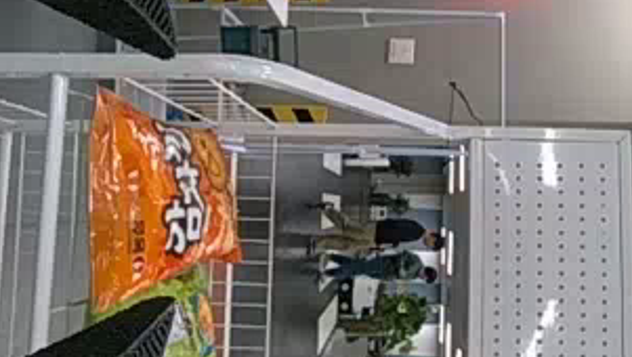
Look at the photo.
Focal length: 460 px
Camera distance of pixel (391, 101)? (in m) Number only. 2.21
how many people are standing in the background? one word two
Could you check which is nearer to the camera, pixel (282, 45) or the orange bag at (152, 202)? orange bag at (152, 202)
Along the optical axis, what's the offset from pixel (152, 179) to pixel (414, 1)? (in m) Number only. 1.87
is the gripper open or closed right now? open, fingers wide apart
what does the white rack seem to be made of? white-painted metal
